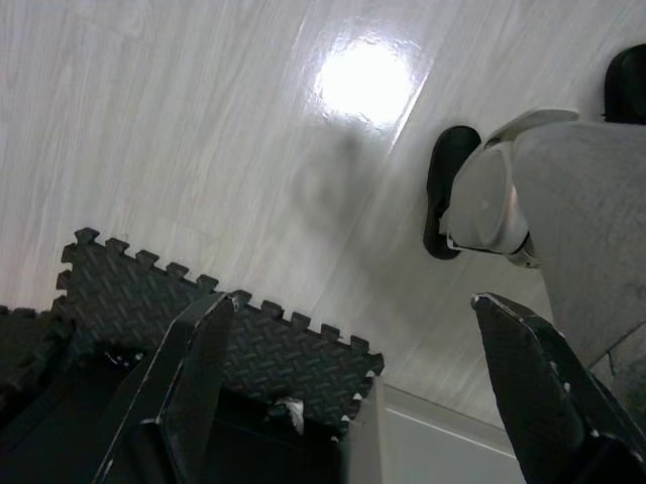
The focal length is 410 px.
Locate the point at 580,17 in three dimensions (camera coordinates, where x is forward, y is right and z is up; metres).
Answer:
(0.530, 0.330, 0.290)

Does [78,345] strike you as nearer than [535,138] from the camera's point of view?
No

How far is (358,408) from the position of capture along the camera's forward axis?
72.5 cm

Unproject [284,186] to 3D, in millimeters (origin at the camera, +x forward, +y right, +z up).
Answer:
(636, -65, 85)

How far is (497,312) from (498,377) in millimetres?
16

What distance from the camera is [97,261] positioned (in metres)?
0.692

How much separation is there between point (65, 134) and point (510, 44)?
663 mm

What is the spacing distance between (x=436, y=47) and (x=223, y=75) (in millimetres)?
301

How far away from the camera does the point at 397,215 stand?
2.085 feet

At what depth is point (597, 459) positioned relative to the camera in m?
0.065

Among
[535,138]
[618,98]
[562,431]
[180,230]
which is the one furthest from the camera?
[180,230]

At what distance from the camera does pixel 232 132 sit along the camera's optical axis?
616mm

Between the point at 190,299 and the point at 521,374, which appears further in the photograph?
the point at 190,299

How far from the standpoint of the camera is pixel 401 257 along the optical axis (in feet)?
2.147

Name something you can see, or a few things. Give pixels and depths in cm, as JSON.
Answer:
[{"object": "black foam mat", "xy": [252, 353], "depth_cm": 70.6}]

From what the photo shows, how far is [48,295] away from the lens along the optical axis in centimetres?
72.2

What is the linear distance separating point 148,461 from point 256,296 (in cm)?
63.8

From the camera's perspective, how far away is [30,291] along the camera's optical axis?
0.719 m
